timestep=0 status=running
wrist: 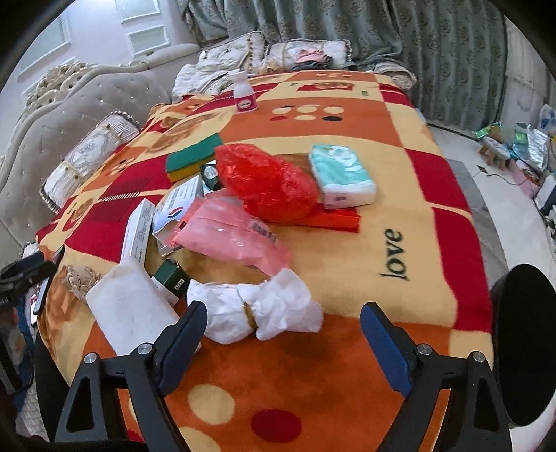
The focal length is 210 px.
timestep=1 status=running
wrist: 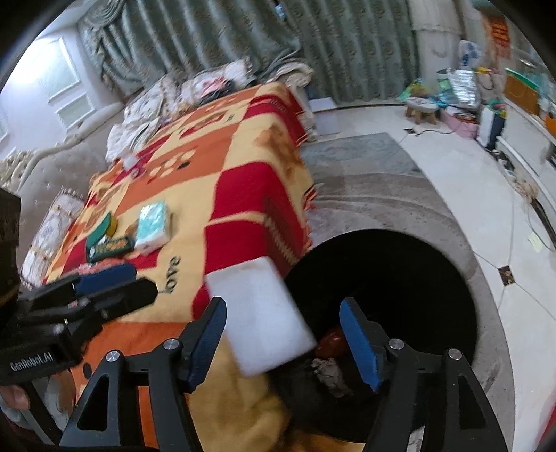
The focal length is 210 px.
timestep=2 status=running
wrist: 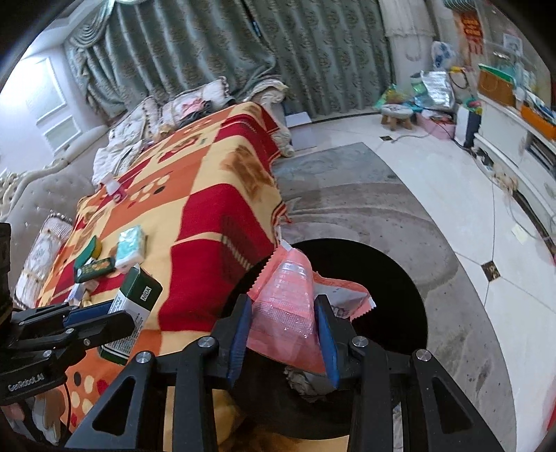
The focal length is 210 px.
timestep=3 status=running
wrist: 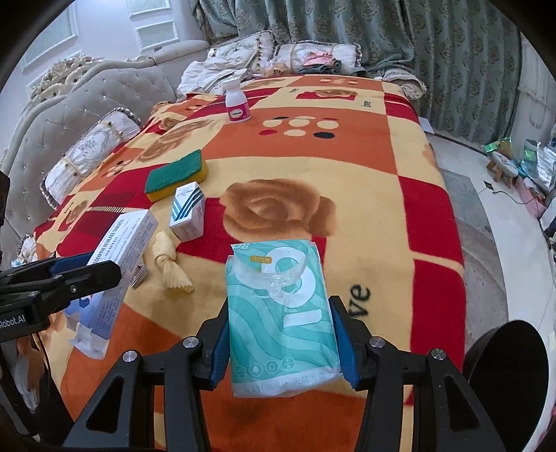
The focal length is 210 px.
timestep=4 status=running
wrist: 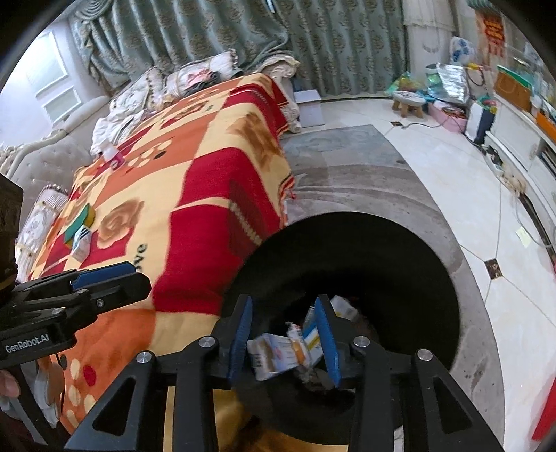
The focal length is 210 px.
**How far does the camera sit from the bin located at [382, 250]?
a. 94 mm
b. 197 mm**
b

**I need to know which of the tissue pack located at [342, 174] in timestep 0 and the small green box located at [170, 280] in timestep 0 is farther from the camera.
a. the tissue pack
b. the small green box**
a

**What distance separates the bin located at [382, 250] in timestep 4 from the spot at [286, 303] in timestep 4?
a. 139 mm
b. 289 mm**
a

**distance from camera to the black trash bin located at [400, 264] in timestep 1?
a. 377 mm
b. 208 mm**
b

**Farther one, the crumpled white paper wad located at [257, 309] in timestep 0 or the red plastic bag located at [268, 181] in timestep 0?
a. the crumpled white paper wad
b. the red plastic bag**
b

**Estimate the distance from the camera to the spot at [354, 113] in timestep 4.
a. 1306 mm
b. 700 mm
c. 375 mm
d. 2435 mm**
a

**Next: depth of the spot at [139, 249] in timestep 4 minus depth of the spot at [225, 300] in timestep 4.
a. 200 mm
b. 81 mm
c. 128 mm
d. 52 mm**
d

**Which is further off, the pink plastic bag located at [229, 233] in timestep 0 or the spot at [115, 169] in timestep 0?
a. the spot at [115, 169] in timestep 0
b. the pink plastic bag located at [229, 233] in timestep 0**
a

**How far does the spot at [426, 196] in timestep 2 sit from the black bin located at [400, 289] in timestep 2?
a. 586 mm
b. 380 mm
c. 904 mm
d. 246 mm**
c

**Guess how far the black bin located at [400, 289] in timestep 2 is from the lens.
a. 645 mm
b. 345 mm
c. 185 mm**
c

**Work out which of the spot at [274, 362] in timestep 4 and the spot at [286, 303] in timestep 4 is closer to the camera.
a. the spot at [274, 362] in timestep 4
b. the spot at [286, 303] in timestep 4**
a

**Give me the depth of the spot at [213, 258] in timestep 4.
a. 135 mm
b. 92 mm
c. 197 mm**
c

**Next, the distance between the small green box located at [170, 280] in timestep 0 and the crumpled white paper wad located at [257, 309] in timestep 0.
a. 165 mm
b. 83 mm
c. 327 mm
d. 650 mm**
b

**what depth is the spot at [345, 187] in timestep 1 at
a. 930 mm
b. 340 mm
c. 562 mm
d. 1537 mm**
a

